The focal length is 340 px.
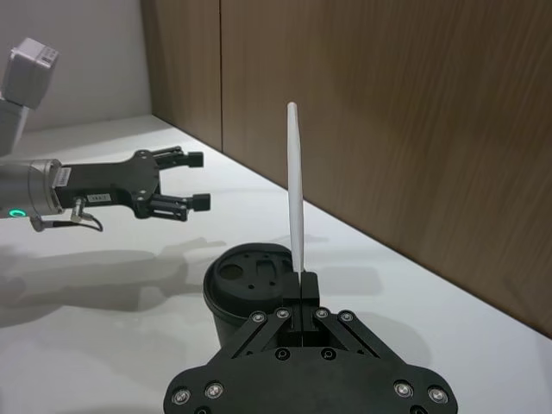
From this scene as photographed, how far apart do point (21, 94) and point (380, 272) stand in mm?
423

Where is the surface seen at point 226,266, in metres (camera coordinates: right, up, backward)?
(-0.042, -0.049, -0.276)

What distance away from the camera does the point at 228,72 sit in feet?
2.065

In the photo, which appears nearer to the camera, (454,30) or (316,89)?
(454,30)

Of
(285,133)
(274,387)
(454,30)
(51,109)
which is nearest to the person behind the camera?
(274,387)

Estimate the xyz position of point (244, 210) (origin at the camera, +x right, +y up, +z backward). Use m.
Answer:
(-0.053, -0.005, -0.550)

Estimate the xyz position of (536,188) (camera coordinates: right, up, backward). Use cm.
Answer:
(25.7, 1.9, -33.4)

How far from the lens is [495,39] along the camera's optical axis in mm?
318

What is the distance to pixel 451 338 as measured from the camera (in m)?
0.358

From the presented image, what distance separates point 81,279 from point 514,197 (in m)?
0.491

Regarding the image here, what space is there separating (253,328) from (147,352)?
0.236m

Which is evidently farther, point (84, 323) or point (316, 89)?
point (316, 89)

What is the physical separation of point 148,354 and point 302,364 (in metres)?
0.266

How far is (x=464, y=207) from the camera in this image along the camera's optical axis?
39.5 cm

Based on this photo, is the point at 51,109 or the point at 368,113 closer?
the point at 368,113

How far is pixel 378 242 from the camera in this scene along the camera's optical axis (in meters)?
0.497

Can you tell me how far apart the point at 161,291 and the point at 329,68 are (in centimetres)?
36.3

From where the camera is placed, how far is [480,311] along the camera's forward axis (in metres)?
0.392

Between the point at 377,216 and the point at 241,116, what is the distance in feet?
1.060

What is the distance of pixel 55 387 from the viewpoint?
0.952 feet

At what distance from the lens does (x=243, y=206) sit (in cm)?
55.7

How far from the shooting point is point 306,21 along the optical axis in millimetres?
468

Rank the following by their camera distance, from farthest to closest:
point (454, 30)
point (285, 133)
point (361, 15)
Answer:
point (285, 133), point (361, 15), point (454, 30)
